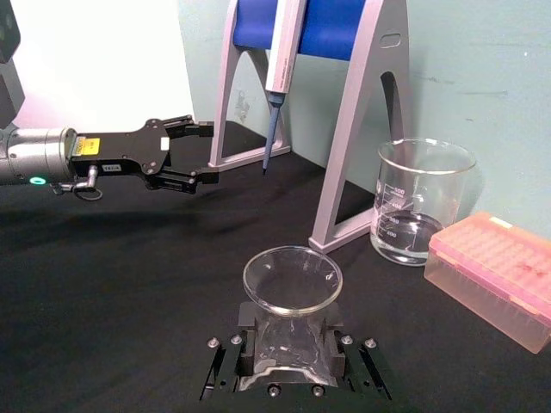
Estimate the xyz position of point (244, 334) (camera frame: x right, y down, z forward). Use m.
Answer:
(-0.012, 0.054, 0.143)

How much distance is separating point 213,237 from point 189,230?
3.7 centimetres

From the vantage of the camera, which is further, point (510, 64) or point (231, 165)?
point (231, 165)

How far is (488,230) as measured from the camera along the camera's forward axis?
1.101ft

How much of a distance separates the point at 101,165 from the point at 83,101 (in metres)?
0.740

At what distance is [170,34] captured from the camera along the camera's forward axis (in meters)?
0.975

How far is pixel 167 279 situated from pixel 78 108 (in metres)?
0.807

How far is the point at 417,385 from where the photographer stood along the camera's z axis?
0.258 meters

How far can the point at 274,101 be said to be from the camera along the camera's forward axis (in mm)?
408

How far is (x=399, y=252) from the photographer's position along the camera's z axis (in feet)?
1.210

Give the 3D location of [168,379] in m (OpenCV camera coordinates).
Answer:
(-0.083, 0.138, 0.267)

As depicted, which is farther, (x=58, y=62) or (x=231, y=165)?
(x=58, y=62)

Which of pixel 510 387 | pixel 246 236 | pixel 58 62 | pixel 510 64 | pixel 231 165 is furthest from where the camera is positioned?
pixel 58 62

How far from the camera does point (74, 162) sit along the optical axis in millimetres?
340

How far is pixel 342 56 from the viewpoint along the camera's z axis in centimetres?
34.3

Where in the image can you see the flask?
[294,280]

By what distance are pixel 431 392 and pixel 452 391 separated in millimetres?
16

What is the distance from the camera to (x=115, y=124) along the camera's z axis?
3.331 feet
